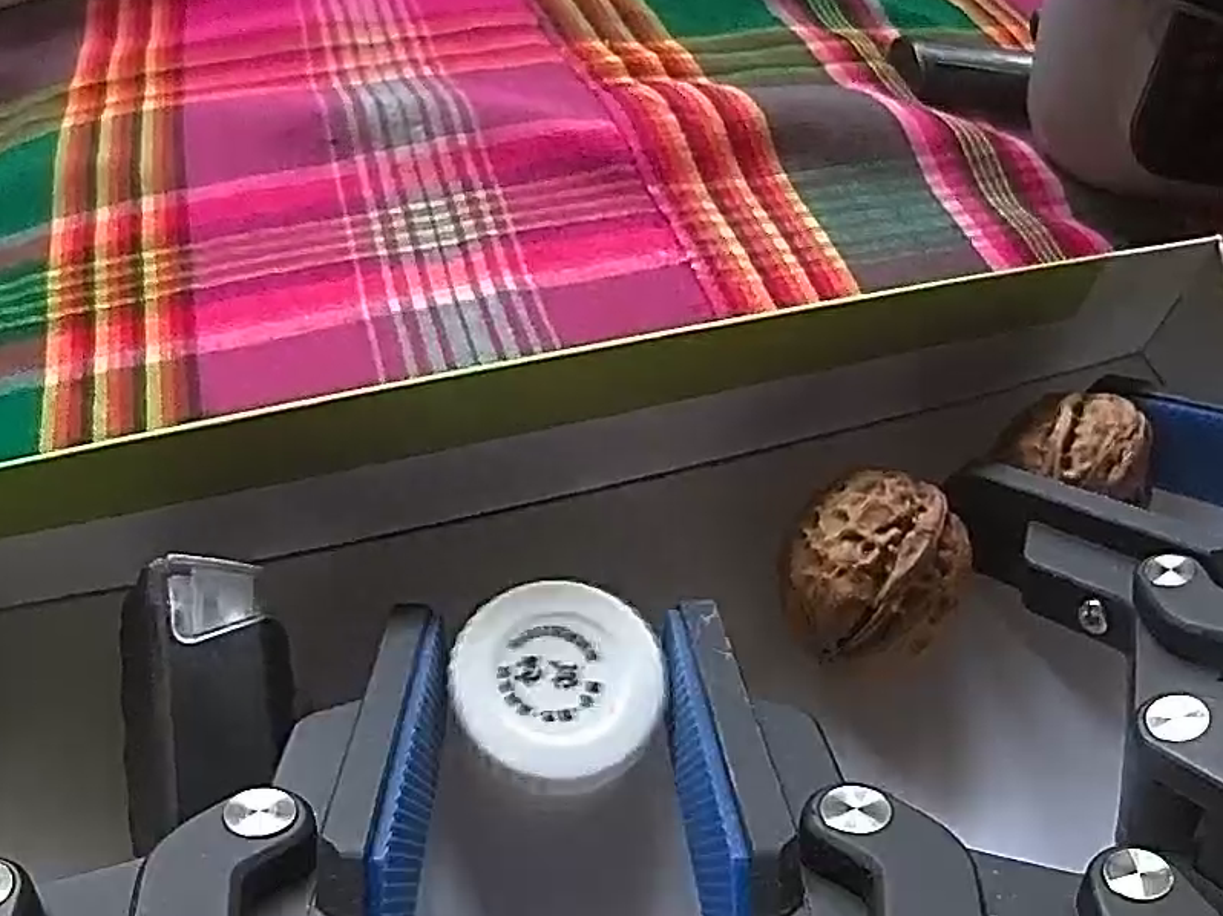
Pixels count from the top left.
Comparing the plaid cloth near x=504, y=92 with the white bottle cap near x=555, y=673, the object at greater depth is the plaid cloth.
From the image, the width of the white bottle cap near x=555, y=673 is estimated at 0.026 metres.
